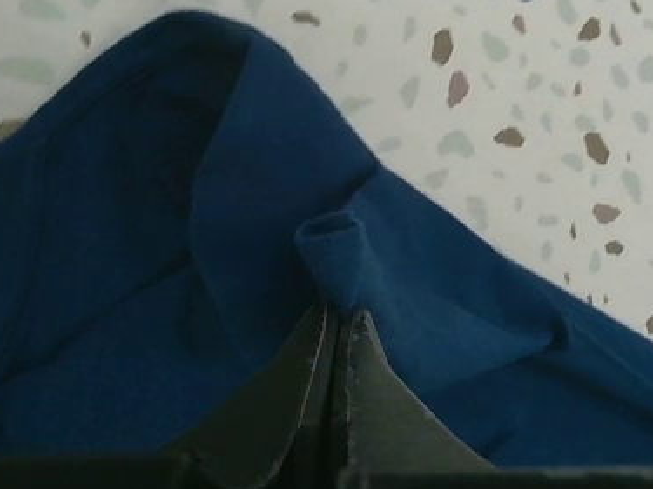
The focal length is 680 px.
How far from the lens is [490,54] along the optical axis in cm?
35.5

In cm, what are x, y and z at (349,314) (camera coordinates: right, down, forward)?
(0.5, 1.4, 14.1)

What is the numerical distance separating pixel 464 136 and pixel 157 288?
6.71 inches

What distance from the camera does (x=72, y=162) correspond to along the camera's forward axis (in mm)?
274

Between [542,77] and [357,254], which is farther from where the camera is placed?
[542,77]

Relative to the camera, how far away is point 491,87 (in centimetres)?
35.4

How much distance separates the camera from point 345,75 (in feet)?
1.058

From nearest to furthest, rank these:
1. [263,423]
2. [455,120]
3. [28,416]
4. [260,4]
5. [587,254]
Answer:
[263,423] < [28,416] < [260,4] < [455,120] < [587,254]

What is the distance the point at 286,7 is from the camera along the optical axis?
0.313 m

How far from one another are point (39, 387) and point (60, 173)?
0.082 meters

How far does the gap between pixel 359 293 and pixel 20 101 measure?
187 mm

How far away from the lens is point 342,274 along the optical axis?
0.149 meters

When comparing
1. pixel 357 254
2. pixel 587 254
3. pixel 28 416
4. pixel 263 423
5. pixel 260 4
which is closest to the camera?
pixel 263 423

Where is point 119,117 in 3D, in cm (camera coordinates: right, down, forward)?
(-8.4, -5.2, 28.1)

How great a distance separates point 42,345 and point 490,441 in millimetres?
208

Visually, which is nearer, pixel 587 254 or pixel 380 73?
pixel 380 73

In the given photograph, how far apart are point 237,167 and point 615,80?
10.34 inches

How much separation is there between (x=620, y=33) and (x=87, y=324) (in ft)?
1.100

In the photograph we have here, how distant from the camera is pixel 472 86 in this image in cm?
34.9

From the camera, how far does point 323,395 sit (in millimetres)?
97

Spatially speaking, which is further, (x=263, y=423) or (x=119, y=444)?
(x=119, y=444)

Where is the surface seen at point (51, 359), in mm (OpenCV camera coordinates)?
(-104, 43, 267)

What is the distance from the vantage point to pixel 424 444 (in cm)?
7.8
